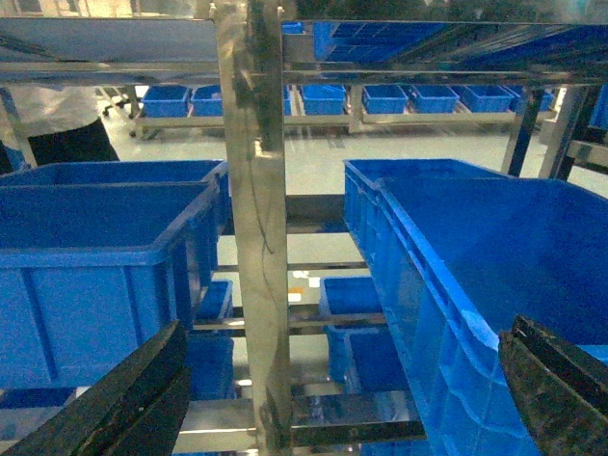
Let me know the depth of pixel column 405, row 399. about 43.4 cm
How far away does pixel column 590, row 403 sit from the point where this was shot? about 7.0 cm
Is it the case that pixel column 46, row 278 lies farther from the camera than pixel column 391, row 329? no
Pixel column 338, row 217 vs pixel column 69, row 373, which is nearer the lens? pixel column 69, row 373
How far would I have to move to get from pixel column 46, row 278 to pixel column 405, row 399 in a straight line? about 40.4 cm
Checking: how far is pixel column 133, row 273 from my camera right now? about 40.4 cm
